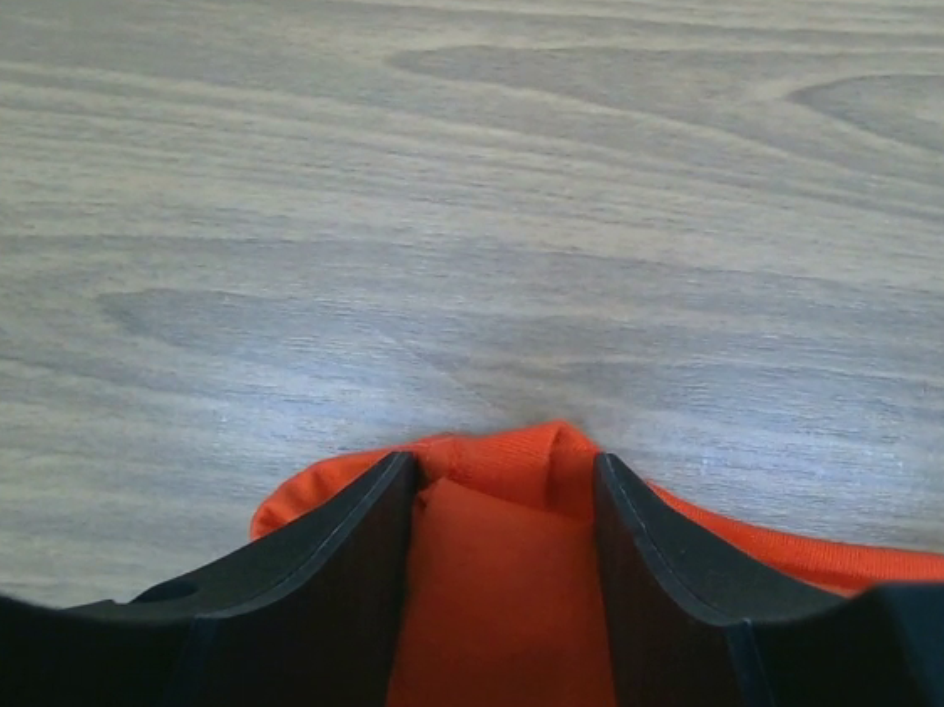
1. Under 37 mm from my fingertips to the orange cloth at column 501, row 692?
No
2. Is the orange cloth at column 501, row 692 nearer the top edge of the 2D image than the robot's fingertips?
No
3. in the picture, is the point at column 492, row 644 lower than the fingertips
Yes
